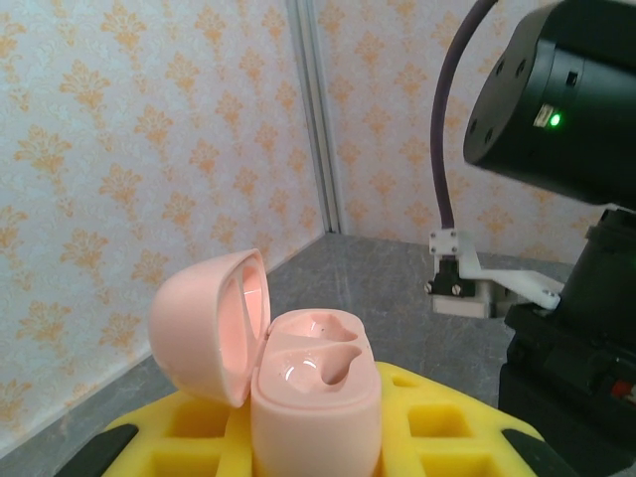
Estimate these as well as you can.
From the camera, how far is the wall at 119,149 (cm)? 50.9 cm.
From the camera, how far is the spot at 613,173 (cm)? 14.9 cm.
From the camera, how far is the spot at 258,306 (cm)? 8.6 cm.
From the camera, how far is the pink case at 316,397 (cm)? 5.4 cm.
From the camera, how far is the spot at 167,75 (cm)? 54.9 cm.
